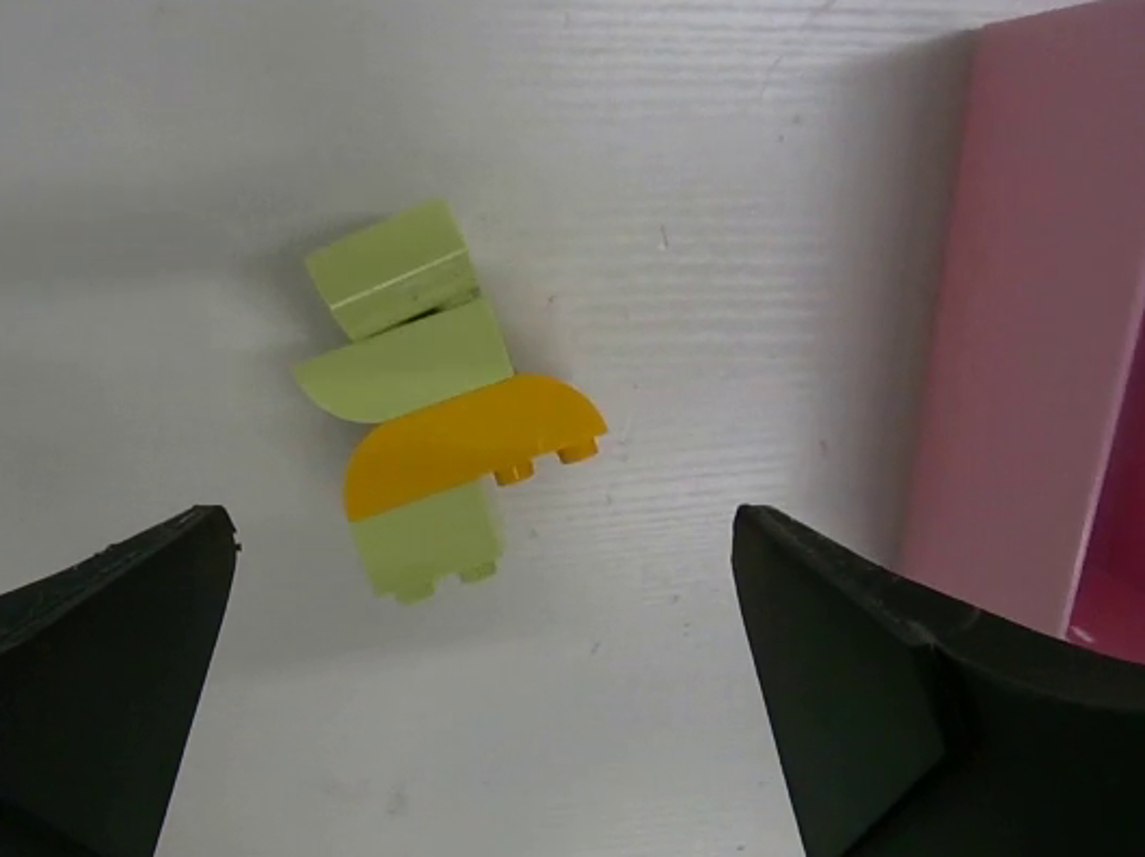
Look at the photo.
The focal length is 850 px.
The range from the camera to the pink bin at 1053,473 is 188 mm.
The range from the camera to the orange lego at 495,428 is 193 mm.
Edge to edge, the orange lego at 495,428 spans 19 mm.
Taking its longest dimension, the orange lego at 495,428 measures about 60 mm.
